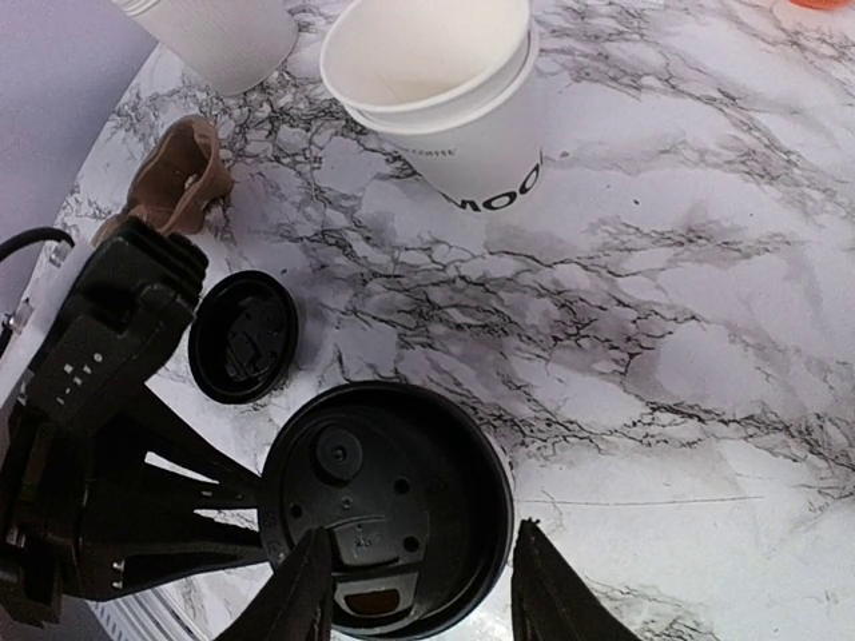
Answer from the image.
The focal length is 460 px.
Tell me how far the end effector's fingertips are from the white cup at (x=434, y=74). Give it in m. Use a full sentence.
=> The Euclidean distance from the gripper fingertips to the white cup at (x=434, y=74) is 0.210 m.
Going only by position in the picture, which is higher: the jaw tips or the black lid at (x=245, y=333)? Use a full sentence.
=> The black lid at (x=245, y=333) is higher in the picture.
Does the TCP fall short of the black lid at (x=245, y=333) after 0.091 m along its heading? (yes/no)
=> yes
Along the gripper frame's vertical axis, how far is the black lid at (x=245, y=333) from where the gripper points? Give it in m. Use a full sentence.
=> The TCP, moving up or down in the gripper's own frame to center on the black lid at (x=245, y=333), needs to go 0.056 m down.
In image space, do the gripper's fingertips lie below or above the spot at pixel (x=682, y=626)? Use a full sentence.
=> The gripper's fingertips appear above the spot at pixel (x=682, y=626) in the image.
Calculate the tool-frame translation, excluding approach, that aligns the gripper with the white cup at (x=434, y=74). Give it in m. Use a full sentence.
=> The sideways and vertical offset from the gripper's axis to the white cup at (x=434, y=74) is 0.009 m right and 0.105 m up.
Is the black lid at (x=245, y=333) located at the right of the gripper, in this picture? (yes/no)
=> no
